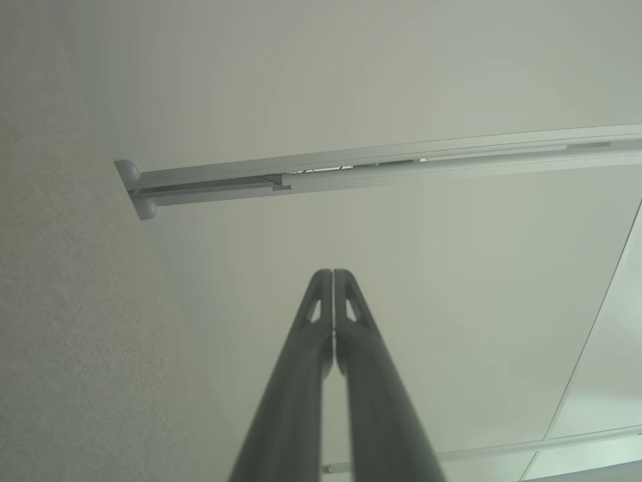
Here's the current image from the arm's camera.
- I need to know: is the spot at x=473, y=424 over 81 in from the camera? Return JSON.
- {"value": false}
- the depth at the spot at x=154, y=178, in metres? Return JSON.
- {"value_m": 0.61}
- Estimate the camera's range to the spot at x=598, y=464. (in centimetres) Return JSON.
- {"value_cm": 128}
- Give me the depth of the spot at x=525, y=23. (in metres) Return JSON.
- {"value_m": 0.52}
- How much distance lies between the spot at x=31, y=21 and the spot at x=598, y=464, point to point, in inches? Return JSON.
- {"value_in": 82}
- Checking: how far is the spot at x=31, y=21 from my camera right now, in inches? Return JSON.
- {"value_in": 9}
